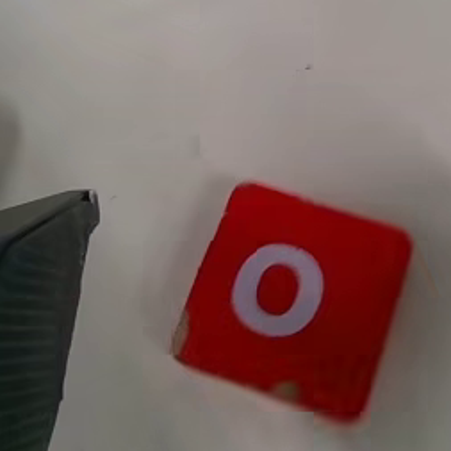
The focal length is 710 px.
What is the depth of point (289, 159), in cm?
13.7
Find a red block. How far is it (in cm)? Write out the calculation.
Location: (300, 278)
Opposite edges: (200, 268), (387, 330)
Size in the image = sqrt((387 - 200)^2 + (330 - 268)^2) = 197 px
Actual size: about 3.3 cm
Distance = focal length * actual size / size in the image = 710 * 3.3 / 197 = 11.9 cm
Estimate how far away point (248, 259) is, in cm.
11.9
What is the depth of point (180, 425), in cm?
11.9
